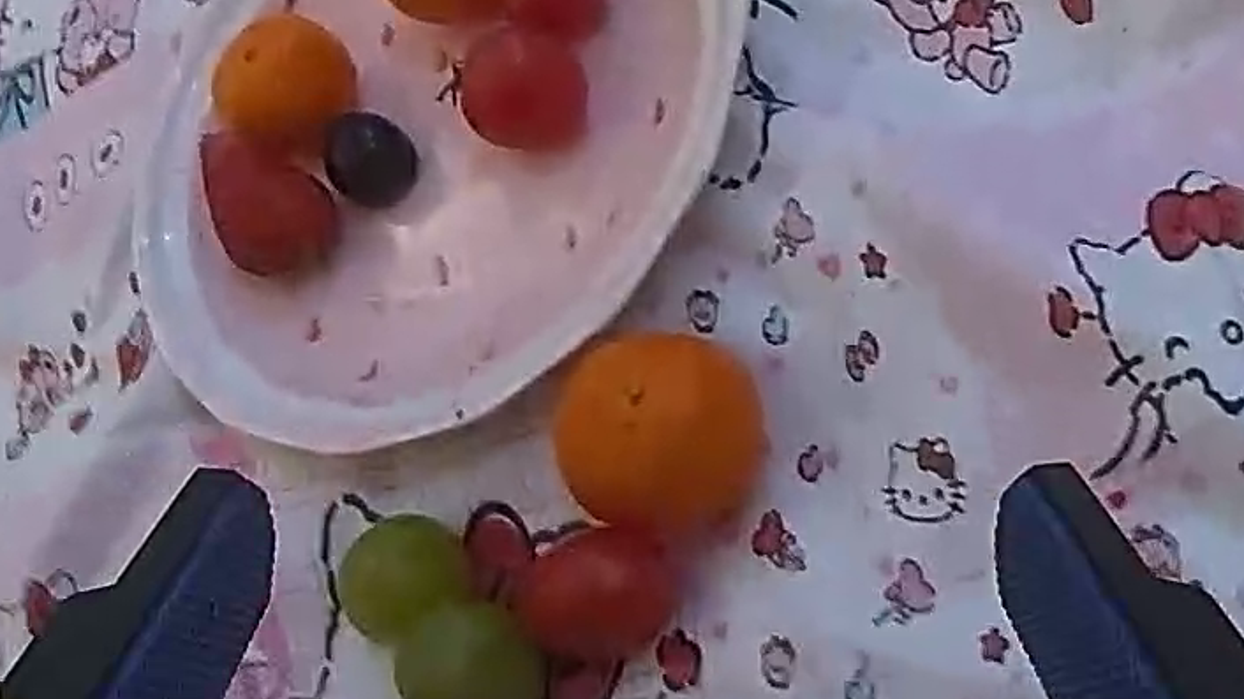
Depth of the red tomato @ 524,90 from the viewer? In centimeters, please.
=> 27.4 cm.
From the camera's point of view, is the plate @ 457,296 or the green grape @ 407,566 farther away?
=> The plate.
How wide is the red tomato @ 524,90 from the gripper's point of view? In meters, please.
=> 0.032 m.
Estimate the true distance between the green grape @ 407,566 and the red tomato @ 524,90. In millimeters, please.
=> 120 mm.
